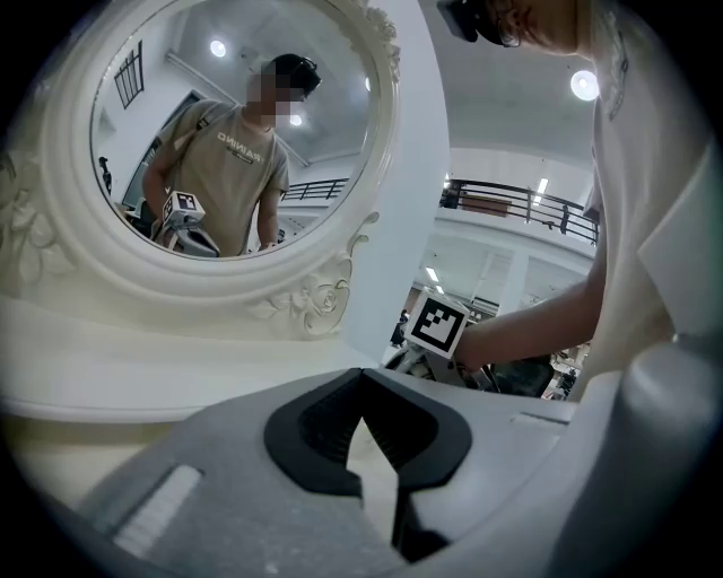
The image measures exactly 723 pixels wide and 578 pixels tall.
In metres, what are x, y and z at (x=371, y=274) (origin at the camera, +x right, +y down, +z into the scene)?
(0.029, -0.033, 0.513)

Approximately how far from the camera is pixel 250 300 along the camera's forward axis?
0.217m

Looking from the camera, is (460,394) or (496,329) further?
(496,329)

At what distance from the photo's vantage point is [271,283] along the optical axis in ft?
0.759

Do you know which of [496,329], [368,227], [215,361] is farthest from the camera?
[368,227]

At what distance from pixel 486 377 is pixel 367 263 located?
0.377 meters

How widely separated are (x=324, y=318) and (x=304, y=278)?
0.401ft

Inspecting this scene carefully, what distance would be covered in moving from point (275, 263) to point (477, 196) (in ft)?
13.112

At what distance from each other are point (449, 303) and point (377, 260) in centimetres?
34.0

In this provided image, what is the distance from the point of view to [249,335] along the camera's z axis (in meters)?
0.233

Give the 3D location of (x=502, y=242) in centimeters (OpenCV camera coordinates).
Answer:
(227.3, -70.5, 225.6)

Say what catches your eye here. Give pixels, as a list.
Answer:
- oval mirror (226,136)

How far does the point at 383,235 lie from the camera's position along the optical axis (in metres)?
0.498

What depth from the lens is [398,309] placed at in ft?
2.853

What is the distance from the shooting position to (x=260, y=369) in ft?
0.606

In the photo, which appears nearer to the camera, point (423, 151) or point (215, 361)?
point (215, 361)

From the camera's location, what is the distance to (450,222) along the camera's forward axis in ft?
9.080

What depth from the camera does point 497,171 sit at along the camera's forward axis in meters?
2.818
